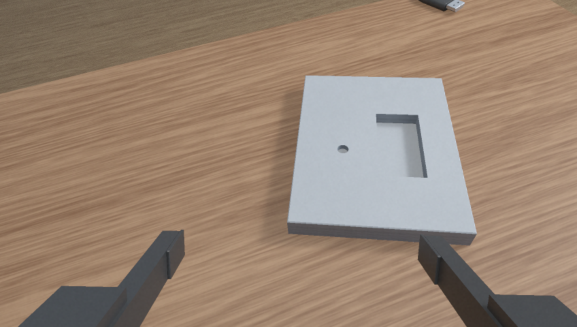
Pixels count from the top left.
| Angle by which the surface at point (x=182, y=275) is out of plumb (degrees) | 90° |
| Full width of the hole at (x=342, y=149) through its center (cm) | 0.7 cm |
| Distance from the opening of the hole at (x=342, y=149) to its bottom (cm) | 0.4 cm |
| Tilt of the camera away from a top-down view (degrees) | 40° |
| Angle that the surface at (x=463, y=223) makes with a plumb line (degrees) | 90° |
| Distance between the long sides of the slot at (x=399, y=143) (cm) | 2.6 cm |
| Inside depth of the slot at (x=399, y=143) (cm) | 0.8 cm |
